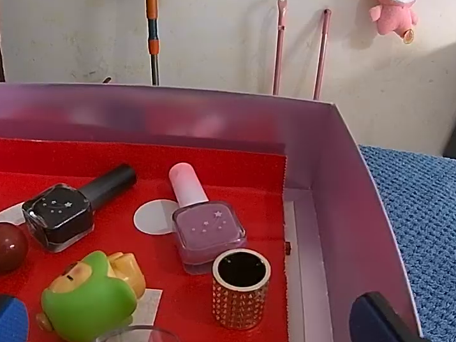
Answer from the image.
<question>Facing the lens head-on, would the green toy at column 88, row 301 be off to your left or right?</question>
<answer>Right</answer>
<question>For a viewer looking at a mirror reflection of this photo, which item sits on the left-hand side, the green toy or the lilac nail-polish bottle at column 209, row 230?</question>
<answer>The lilac nail-polish bottle</answer>
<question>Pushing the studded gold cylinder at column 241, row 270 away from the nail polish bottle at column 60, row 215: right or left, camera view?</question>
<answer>Right</answer>
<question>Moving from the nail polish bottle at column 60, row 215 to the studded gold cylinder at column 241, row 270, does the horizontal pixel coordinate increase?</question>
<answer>Yes</answer>
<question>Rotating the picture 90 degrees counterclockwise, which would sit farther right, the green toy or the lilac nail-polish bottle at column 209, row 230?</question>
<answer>The green toy</answer>
